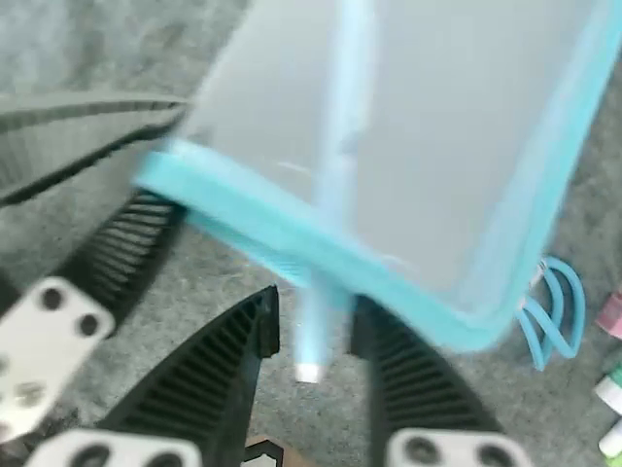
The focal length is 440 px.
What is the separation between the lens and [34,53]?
21.4 centimetres

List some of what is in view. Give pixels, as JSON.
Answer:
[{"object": "blue pen", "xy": [309, 365]}]

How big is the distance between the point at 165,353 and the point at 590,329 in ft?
0.82

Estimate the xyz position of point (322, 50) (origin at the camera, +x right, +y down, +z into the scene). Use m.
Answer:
(0.001, -0.089, 0.213)

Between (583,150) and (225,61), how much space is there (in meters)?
0.19

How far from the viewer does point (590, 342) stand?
25.9 centimetres

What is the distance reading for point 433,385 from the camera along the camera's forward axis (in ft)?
0.31

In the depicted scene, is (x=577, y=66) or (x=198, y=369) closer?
(x=198, y=369)

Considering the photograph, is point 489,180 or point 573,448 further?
point 573,448

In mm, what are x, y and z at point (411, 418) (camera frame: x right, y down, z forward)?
(17, 35, 84)

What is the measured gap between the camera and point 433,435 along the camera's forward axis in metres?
0.08

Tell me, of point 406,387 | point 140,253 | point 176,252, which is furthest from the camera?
point 176,252

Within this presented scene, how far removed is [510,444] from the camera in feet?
0.25

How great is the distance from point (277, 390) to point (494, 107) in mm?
202

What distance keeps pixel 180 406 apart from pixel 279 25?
18.3 centimetres

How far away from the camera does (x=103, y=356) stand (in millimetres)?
263

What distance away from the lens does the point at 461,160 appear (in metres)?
0.23

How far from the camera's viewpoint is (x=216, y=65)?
0.710ft
